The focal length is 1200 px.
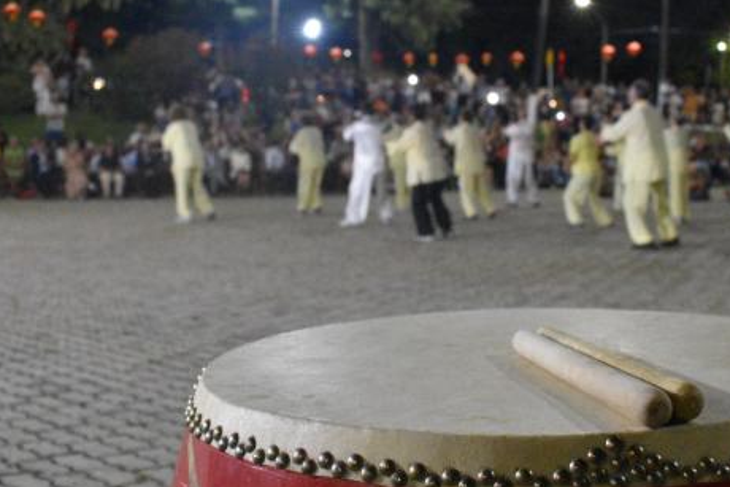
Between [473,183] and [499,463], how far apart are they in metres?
18.0

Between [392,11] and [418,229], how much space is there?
26699 millimetres

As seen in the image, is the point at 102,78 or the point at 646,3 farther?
the point at 646,3

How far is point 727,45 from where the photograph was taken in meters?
57.2

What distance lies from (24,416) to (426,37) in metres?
37.2

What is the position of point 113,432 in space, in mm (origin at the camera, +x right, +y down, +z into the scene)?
(-1118, 841, 5445)

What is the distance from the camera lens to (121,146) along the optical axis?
28.7 meters

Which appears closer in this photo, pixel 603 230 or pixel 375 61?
pixel 603 230

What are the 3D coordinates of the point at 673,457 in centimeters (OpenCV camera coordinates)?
(46, 32, 178)

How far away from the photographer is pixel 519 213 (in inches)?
833

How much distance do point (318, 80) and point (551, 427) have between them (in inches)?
1309

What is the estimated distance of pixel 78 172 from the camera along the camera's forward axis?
25936 millimetres

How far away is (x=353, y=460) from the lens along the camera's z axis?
1883 millimetres

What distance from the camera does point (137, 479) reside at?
15.4 feet

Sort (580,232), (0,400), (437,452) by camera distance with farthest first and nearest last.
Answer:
(580,232)
(0,400)
(437,452)

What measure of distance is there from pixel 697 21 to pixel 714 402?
193ft

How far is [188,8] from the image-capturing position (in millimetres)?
43842

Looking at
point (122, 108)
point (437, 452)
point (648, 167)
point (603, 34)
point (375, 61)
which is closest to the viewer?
point (437, 452)

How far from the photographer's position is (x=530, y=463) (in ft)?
5.82

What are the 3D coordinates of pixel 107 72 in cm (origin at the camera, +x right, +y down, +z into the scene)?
(-727, -485, 3420)

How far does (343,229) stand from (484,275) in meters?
6.16

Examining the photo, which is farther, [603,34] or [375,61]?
[603,34]

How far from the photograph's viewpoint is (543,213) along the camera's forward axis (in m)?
21.1
